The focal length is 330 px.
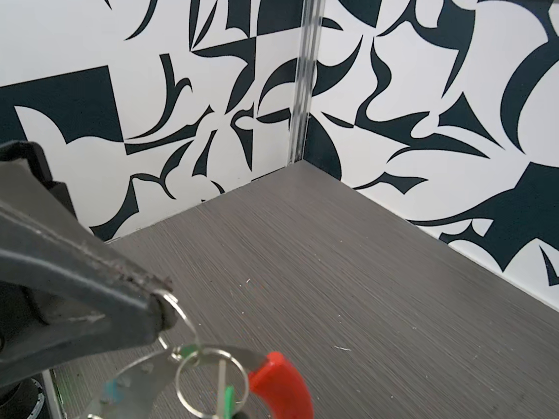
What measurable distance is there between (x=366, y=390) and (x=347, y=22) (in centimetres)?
67.9

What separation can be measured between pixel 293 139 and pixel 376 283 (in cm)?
48.2

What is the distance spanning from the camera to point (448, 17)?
0.642 meters

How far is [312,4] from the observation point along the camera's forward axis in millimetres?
800

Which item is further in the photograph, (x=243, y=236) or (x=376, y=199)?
(x=376, y=199)

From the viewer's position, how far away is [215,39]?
691mm

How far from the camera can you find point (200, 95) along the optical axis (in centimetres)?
72.0

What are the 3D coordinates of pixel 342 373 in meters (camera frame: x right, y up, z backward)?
(0.086, -0.220, -0.474)

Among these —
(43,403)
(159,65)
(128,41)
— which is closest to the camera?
(43,403)

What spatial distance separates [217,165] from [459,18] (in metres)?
0.527

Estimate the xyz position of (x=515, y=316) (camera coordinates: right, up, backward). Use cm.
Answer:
(37.0, -16.5, -59.5)

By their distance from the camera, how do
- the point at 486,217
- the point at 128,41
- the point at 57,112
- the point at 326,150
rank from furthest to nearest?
the point at 326,150
the point at 486,217
the point at 128,41
the point at 57,112

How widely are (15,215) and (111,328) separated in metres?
0.044

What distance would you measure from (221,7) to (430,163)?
0.504 metres

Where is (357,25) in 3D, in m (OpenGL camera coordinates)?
(0.150, 0.353, -0.762)

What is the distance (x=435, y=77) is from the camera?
0.684m

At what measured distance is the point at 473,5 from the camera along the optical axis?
2.007 ft

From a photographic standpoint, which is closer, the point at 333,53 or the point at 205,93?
the point at 205,93

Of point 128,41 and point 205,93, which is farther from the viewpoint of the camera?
point 205,93

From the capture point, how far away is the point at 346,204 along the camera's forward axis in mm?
804

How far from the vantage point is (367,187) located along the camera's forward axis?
0.862m

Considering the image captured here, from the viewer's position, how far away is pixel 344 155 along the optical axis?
2.905 feet

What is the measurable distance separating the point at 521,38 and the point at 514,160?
171 mm
